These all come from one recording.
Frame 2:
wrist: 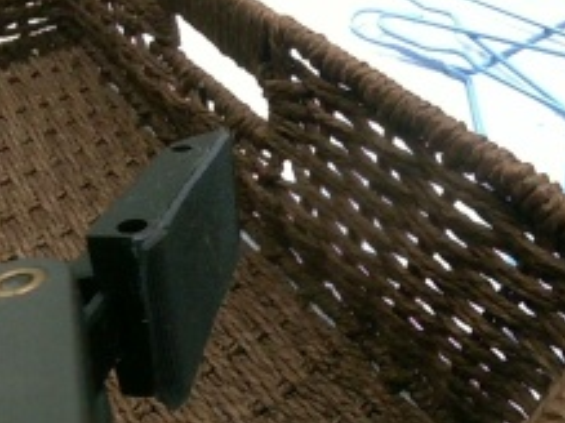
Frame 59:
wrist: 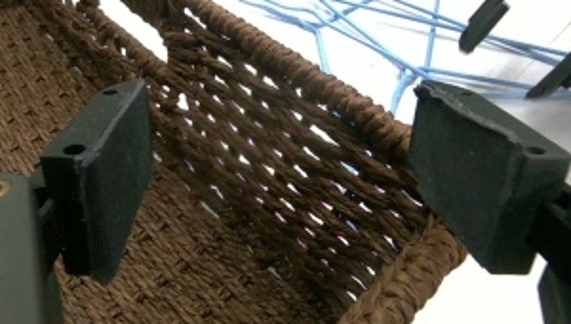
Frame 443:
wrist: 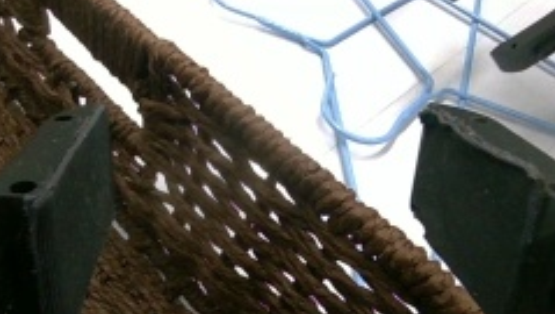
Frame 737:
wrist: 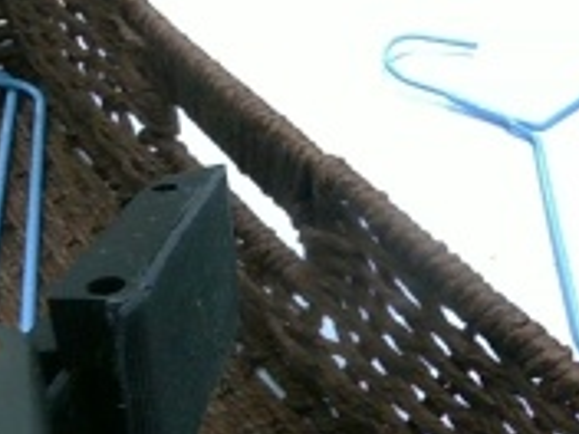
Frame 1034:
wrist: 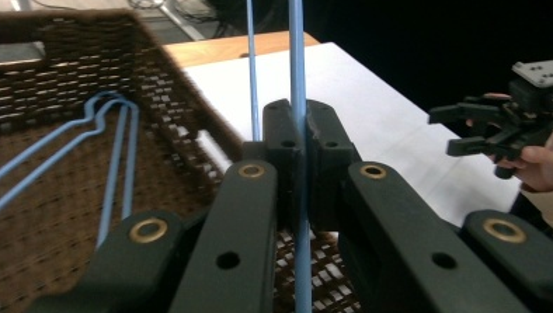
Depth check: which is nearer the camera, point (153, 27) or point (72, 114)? point (72, 114)
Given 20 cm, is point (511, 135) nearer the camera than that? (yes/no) No
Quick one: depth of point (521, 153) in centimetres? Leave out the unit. 37.1
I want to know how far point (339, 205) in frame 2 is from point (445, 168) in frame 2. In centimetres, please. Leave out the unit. 5.6
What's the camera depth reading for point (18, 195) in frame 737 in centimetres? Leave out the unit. 33.3
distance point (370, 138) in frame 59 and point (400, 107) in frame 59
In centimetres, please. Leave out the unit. 20.2
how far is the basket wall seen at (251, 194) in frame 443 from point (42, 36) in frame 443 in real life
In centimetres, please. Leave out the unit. 13.9
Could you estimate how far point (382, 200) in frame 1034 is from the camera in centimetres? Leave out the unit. 6.9
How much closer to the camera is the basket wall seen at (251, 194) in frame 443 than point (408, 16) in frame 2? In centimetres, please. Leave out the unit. 26.7
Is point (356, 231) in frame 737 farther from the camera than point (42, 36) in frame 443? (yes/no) No
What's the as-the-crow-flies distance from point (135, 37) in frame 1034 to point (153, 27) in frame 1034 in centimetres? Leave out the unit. 163.9
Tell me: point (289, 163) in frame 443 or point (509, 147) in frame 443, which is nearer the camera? point (509, 147) in frame 443
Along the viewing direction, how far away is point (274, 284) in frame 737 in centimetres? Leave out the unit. 23.9
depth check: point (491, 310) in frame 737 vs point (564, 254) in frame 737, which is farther point (564, 254) in frame 737
